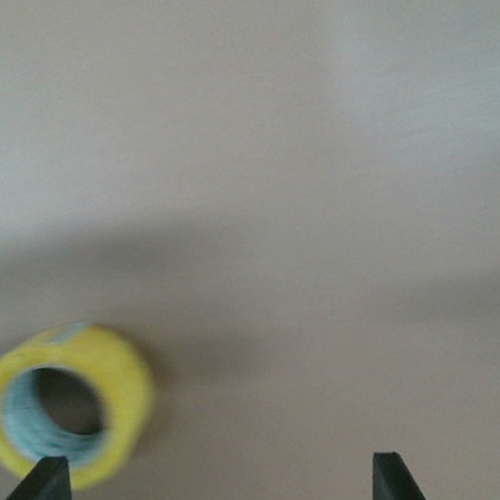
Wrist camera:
* **the tape @ (20, 431) left-right offset from the jaws:** left 5.6 in
* **the tape @ (20, 431) forward distance from tips along the approach axis:** 6.5 in
